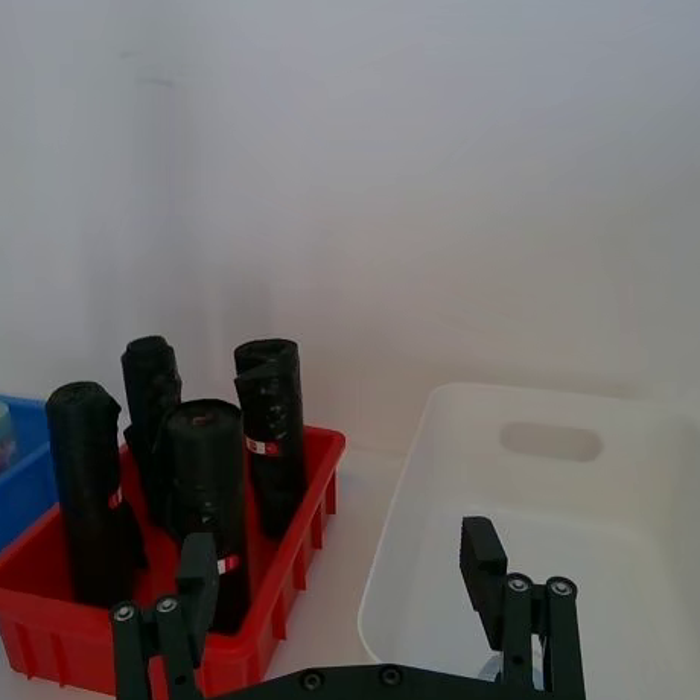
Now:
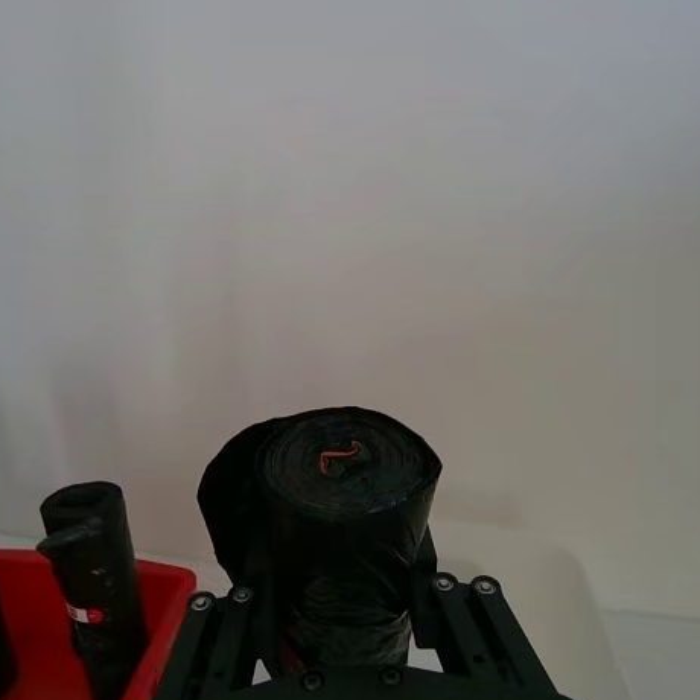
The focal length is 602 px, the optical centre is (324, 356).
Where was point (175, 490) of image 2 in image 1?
[316, 380]
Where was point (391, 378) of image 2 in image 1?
[520, 275]
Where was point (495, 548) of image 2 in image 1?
[614, 422]
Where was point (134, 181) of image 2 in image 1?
[302, 99]
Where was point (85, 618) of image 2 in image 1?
[263, 450]
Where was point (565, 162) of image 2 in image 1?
[699, 65]
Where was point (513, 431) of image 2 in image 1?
[633, 326]
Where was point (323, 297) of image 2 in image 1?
[462, 200]
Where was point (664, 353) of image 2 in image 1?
out of view
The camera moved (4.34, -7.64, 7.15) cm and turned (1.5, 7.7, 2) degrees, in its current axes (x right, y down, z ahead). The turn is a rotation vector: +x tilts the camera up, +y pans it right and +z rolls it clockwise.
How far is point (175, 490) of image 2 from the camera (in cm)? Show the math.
Match in image 1: (316, 380)
Lens distortion: small
Without the rotation = (316, 380) rotated by (-1.5, -7.7, -2) degrees = (236, 398)
Disparity in y = 398 - 490 = -92 px
Pixels from centre = 398 - 356 = 42 px
Depth = (focal length * move down - pixels from centre * move ahead) / disparity = (602 * (-7.64) - 42 * 7.15) / (-92) = (-4599.28 - 300.3) / (-92) = -4899.58 / (-92) = 53.3 cm
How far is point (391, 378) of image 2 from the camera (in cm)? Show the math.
Match in image 1: (520, 275)
Lens distortion: small
Without the rotation = (520, 275) rotated by (-1.5, -7.7, -2) degrees = (431, 288)
Disparity in y = 288 - 378 = -90 px
Pixels from centre = 288 - 356 = -68 px
Depth = (focal length * move down - pixels from centre * move ahead) / disparity = (602 * (-7.64) - (-68) * 7.15) / (-90) = (-4599.28 - (-486.2)) / (-90) = -4113.08 / (-90) = 45.7 cm
